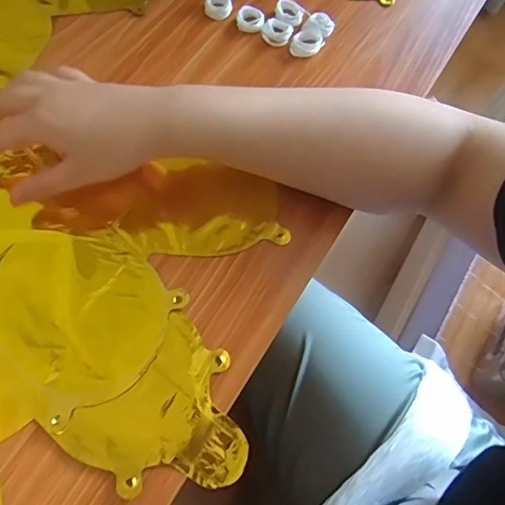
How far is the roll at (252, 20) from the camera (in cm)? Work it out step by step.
Opposite edges: (235, 18), (265, 18)
Physical size ≈ 3.0 cm
Size in the image = 265 - 235 = 30 px
Focal length ≈ 450 px
Depth = focal length × physical size / size in the image = 450 × 3.0 / 30 = 45.0 cm
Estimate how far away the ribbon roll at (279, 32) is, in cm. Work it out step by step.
Opposite edges: (262, 26), (290, 38)
Physical size ≈ 3.1 cm
Size in the image = √((290 - 262)² + (38 - 26)²) = 30 px
Depth = focal length × physical size / size in the image = 450 × 3.1 / 30 = 46.5 cm
